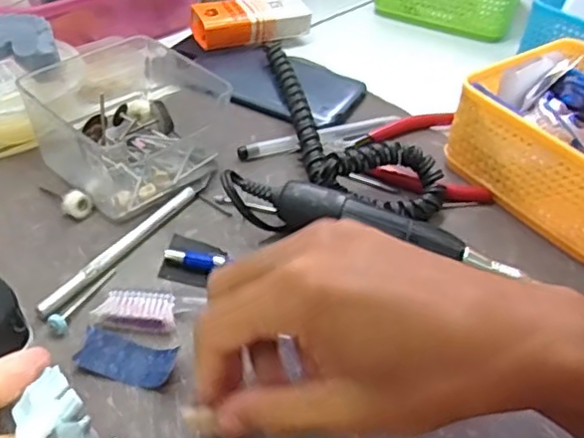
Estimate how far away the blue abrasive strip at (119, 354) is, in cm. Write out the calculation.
Endpoints: (81, 348), (172, 372)
True size ≈ 4.5 cm
Size in the image = √((172 - 81)² + (372 - 348)²) = 94 px
Focal length ≈ 650 px
Distance = focal length × true size / size in the image = 650 × 4.5 / 94 = 31.1 cm
